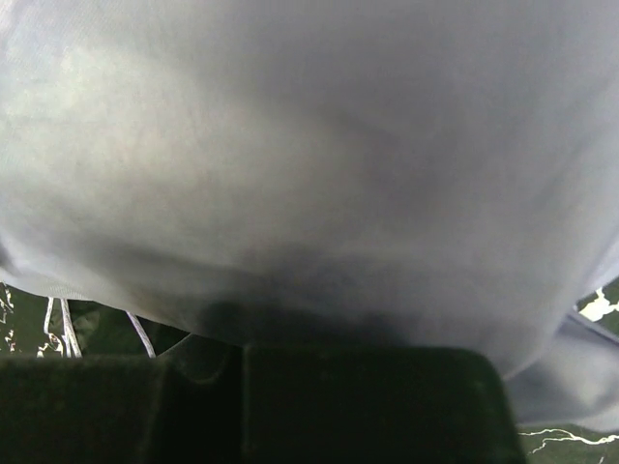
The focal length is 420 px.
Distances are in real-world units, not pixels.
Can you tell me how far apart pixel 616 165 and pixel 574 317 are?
0.045 m

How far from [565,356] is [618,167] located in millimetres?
50

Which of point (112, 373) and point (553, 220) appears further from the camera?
point (553, 220)

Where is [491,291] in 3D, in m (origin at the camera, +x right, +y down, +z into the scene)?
(0.044, 0.014, 0.104)

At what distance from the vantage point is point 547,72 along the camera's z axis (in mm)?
90

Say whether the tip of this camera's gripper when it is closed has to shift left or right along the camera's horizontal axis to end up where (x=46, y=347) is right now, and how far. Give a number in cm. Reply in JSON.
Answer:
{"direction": "left", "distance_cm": 13.8}

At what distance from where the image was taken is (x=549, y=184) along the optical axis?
9.8 centimetres

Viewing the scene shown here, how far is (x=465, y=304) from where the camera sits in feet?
0.340

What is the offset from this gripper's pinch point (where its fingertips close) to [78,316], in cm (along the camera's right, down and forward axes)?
(-10.2, 2.5, 6.2)

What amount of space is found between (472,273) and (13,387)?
0.310ft

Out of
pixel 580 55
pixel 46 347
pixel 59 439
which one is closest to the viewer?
pixel 59 439

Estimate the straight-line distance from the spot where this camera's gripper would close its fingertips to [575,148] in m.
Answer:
0.100

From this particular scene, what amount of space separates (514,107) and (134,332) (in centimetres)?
18.4

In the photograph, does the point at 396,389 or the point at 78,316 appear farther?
the point at 78,316

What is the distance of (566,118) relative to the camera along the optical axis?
94mm

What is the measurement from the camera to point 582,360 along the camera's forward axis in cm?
11.6

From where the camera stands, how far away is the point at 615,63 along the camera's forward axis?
9.0cm

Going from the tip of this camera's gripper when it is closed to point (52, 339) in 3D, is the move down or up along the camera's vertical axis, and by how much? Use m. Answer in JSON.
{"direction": "down", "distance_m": 0.044}

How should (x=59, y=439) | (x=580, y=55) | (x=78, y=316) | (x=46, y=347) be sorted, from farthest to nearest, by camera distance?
(x=46, y=347) > (x=78, y=316) > (x=580, y=55) > (x=59, y=439)

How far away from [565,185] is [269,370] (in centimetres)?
9.2

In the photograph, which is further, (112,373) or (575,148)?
(575,148)

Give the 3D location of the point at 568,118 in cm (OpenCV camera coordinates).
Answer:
(5.5, -2.4, 9.4)

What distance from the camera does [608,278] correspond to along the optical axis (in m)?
0.119

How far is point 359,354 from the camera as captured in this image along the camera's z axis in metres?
0.035

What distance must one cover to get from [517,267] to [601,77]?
0.044 metres

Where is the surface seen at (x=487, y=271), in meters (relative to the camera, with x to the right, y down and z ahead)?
(0.042, 0.009, 0.102)

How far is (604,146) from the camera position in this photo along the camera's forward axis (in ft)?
0.316
